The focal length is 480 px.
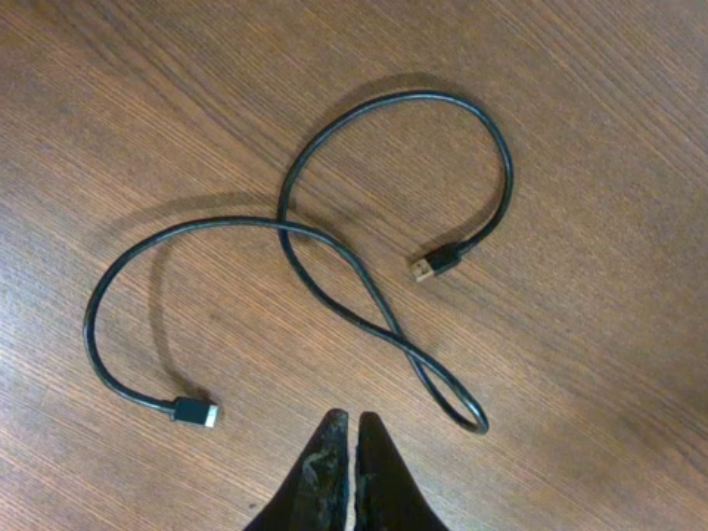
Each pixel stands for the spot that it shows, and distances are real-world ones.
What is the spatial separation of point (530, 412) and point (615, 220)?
0.14 metres

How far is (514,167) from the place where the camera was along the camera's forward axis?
31.3 centimetres

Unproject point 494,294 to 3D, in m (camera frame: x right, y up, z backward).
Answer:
(0.094, -0.019, -0.317)

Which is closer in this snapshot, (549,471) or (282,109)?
(282,109)

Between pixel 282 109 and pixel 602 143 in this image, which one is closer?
pixel 282 109

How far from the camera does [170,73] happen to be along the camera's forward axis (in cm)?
28.3

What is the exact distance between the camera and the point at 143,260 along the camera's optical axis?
0.944 ft

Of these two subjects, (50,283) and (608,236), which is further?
(608,236)

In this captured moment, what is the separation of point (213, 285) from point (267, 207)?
58 millimetres

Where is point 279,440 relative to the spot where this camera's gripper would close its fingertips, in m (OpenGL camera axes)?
(-0.048, -0.078, -0.210)

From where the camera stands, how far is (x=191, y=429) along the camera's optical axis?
0.977ft

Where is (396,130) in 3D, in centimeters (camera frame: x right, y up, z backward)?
(2.7, 8.5, -30.2)

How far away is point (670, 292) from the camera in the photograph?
0.33 metres

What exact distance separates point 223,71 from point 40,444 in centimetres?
24.9

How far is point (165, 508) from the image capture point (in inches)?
11.78

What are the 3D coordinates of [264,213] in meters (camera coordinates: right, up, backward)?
(-0.054, 0.032, -0.295)

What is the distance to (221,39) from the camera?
28.5 cm

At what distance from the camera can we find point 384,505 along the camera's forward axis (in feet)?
0.20

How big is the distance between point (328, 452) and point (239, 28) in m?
0.28

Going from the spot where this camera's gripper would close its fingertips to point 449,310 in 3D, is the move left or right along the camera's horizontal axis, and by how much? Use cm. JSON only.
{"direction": "right", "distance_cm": 6.2}

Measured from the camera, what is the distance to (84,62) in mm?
277

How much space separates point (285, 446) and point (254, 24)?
0.26 m

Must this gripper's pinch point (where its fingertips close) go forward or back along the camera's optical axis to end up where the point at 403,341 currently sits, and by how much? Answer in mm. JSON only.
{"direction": "forward", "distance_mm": 213}

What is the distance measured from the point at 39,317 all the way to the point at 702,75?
0.46 meters

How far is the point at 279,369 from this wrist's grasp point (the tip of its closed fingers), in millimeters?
215
